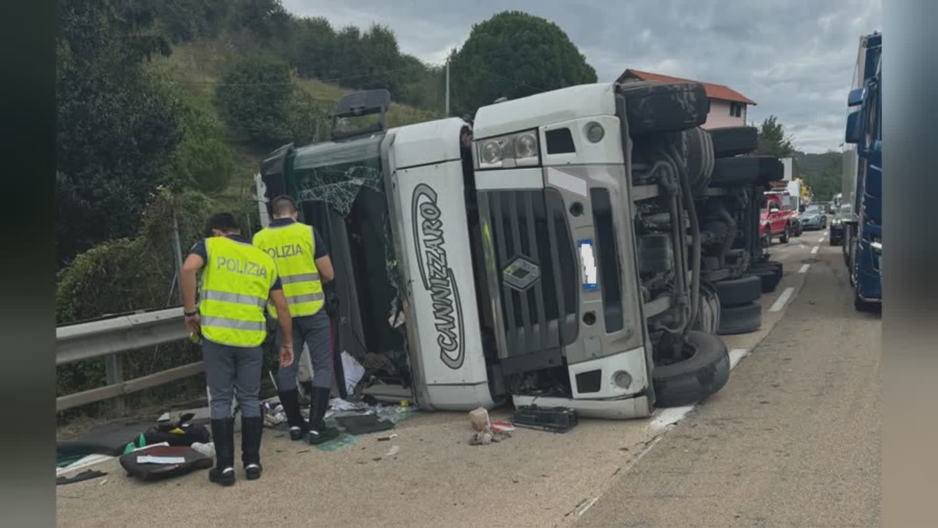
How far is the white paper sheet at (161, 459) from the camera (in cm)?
435.2
